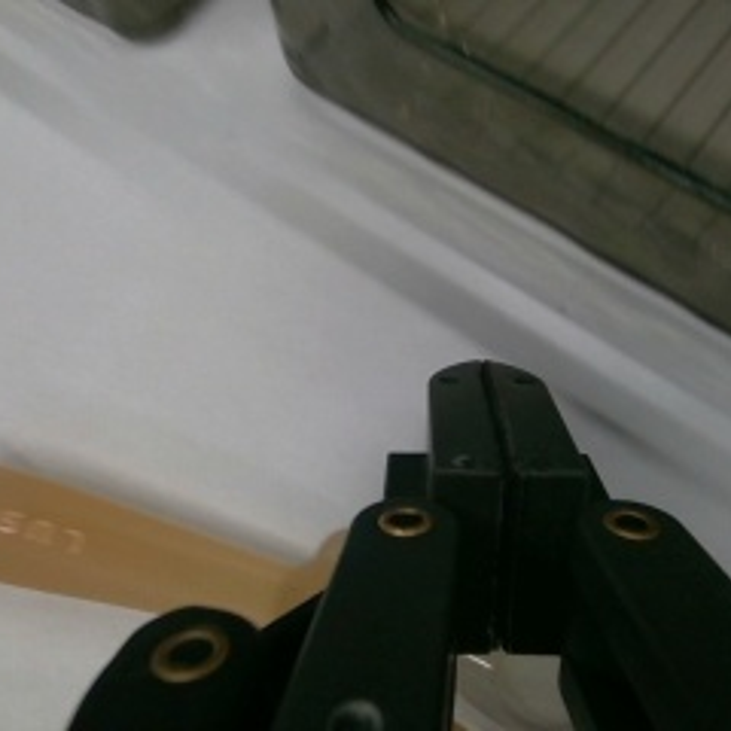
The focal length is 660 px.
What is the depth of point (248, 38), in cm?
16.4
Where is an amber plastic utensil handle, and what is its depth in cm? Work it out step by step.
Location: (56, 534)
Opposite edges: (94, 599), (114, 501)
Span in the image = sqrt((114 - 94)^2 + (599 - 501)^2) = 100 px
Real span ≈ 1.6 cm
Distance = focal length * real span / span in the image = 660 * 1.6 / 100 = 10.6 cm
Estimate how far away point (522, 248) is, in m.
0.135
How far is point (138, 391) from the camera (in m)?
0.128
